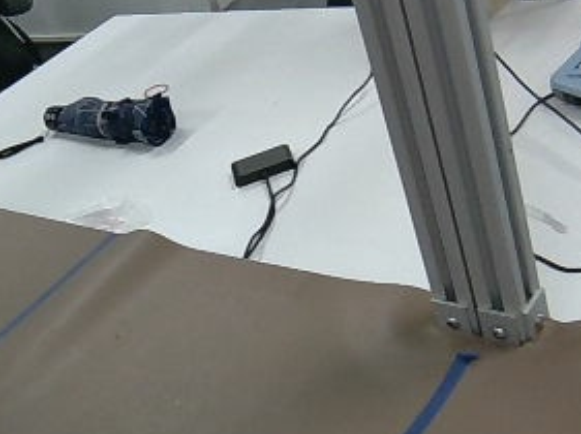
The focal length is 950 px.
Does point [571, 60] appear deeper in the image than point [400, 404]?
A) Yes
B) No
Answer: A
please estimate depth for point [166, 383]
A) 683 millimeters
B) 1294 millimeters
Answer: A
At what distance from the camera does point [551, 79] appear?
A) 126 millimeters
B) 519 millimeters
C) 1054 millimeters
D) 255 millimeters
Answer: C
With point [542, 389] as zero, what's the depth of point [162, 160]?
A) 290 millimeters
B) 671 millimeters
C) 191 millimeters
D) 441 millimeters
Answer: B
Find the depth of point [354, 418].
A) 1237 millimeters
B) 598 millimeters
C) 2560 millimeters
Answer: B
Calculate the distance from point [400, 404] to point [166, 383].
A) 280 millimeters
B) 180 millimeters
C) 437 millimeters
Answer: B
